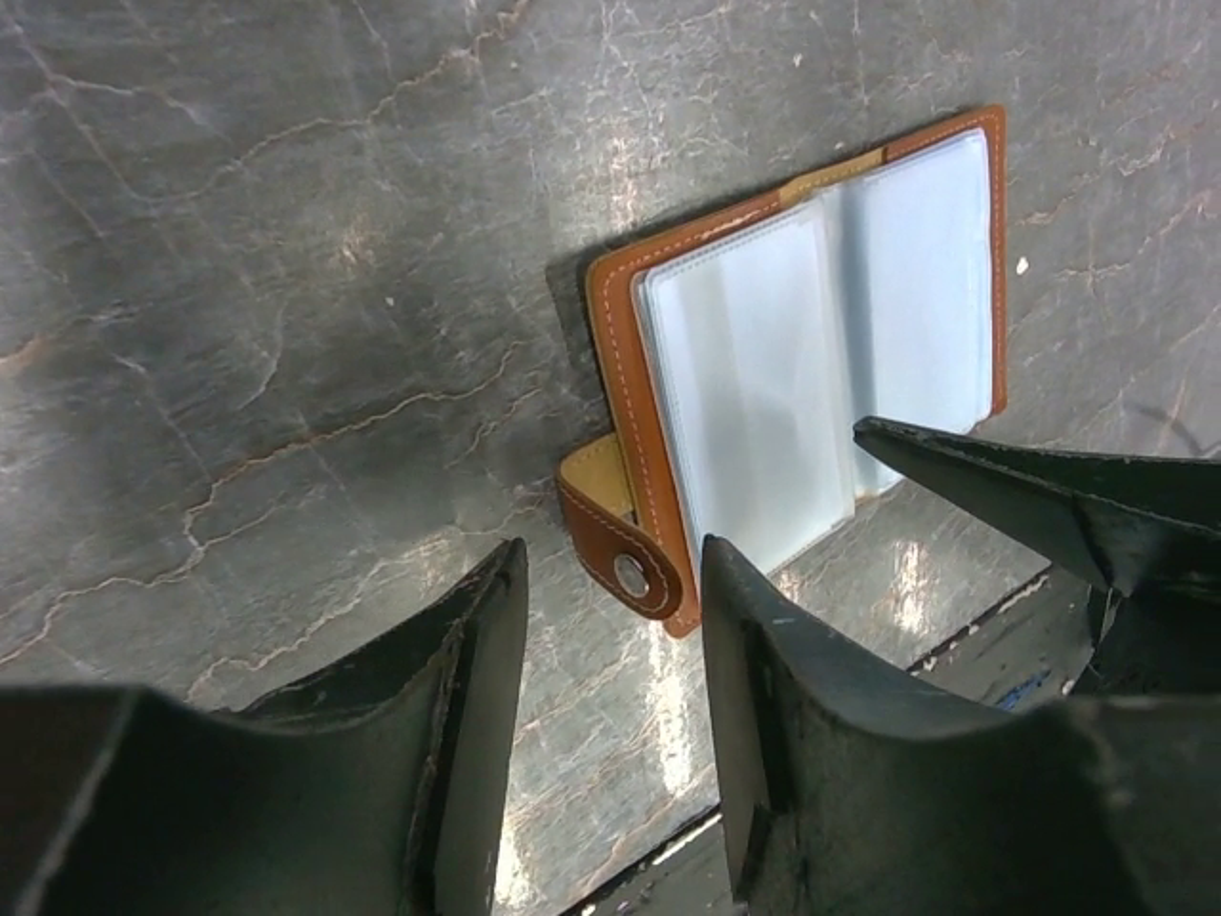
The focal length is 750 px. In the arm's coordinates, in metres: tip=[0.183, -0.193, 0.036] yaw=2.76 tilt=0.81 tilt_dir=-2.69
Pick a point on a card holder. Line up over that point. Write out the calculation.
Card holder: pixel (655, 485)
Spot straight below the gripper: (568, 533)
Error right in the picture ≈ 0.027 m
Error up in the picture ≈ 0.004 m
Picture right, in the arm's axes = (cos(yaw), sin(yaw)) = (cos(2.76), sin(2.76)) = (-0.928, 0.372)
Picture up, in the arm's axes = (-sin(yaw), cos(yaw)) = (-0.372, -0.928)
Move = error right · picture right + error up · picture up = 0.027 · (-0.928, 0.372) + 0.004 · (-0.372, -0.928) = (-0.027, 0.006) m
New position = tip + move = (0.183, -0.193) + (-0.027, 0.006) = (0.156, -0.187) m
Distance to move = √((-0.027)² + 0.006²) = 0.028 m
Lined up before the move (within 0.02 m)? 0.028 ≥ 0.02, so no
